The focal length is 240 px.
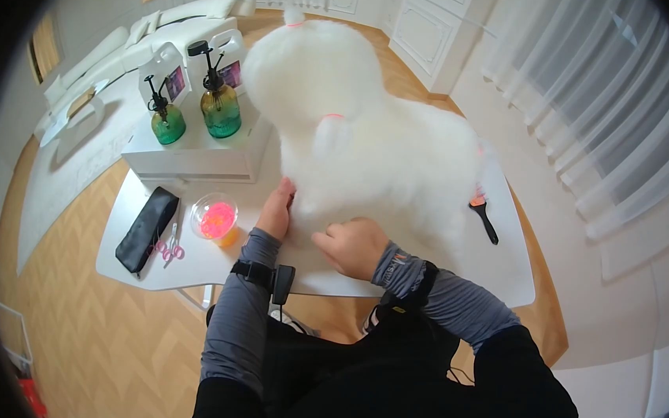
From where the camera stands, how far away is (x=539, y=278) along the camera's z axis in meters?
1.245

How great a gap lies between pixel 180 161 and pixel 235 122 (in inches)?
6.29

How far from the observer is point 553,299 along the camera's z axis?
1.127 meters

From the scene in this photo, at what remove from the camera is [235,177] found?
0.530m

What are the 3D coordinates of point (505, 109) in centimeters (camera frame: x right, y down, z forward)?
(134.0, -82.6, 145.8)

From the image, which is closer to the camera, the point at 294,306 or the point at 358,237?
the point at 358,237

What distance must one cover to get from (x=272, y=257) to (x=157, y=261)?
0.281 metres

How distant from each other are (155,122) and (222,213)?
0.269m

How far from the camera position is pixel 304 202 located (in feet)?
1.283

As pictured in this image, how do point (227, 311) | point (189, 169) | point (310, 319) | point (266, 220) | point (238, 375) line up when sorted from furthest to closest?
point (310, 319) → point (189, 169) → point (266, 220) → point (227, 311) → point (238, 375)

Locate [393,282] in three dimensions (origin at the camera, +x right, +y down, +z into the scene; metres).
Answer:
(0.087, 0.109, 0.344)

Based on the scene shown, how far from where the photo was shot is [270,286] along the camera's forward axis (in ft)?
1.264

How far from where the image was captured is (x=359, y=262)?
1.147 feet

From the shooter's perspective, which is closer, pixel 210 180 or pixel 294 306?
pixel 210 180

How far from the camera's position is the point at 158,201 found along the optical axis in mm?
468

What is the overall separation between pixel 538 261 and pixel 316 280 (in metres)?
1.753

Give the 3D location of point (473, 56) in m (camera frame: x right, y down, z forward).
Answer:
(1.198, -1.396, 1.586)

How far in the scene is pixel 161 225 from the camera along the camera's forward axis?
45.8cm

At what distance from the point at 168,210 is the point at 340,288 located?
426 millimetres

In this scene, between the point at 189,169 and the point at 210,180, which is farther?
the point at 210,180

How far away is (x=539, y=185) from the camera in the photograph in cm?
129.3

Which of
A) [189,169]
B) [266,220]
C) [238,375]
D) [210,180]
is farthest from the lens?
[210,180]

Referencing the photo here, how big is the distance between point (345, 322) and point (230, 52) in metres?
1.153
